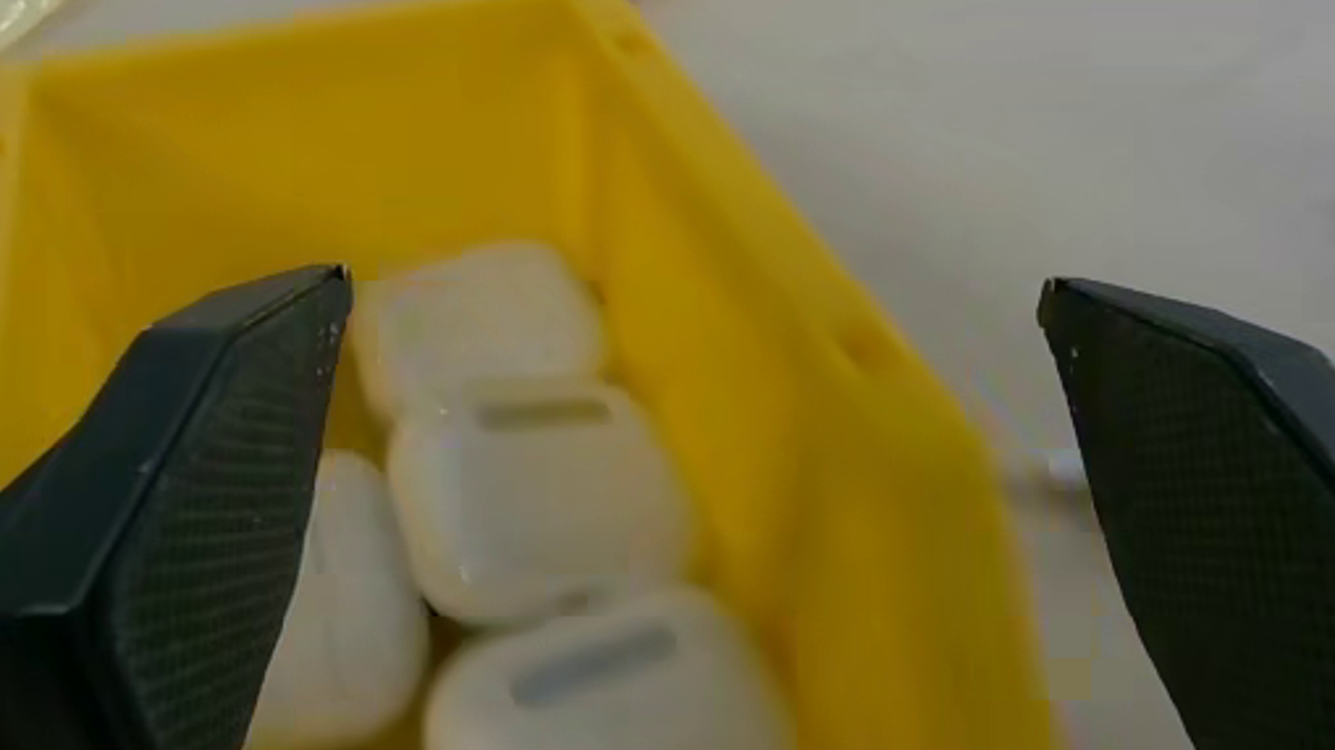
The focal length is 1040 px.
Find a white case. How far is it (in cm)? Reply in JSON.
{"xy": [538, 494], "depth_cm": 17.4}
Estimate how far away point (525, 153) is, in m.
0.23
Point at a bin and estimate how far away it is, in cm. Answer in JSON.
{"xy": [95, 145], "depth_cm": 20.3}
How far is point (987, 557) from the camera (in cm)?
10.8
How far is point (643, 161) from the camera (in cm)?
18.5
